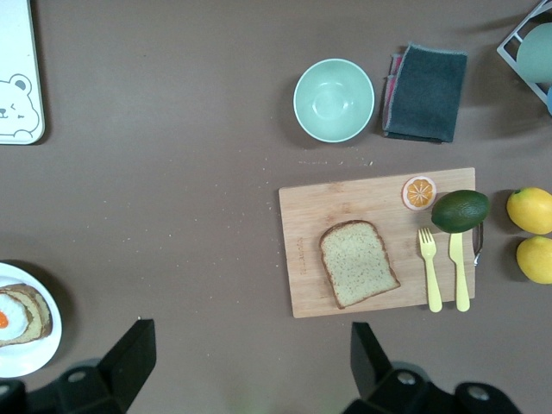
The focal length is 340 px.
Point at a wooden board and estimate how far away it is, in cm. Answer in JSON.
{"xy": [311, 209], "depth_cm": 56.7}
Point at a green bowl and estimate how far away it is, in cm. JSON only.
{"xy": [334, 90], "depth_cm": 52.8}
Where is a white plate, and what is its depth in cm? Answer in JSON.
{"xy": [20, 360], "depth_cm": 61.6}
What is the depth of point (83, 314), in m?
0.62
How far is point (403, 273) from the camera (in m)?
0.59
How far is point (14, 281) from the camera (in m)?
0.59
